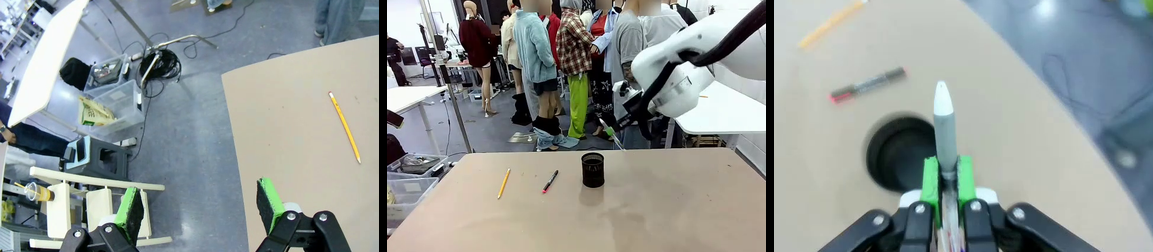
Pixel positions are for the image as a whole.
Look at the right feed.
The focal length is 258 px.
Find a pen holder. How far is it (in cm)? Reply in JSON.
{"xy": [897, 152], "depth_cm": 28.2}
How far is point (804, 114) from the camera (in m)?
0.391
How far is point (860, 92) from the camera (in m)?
0.395
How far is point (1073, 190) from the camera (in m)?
0.313
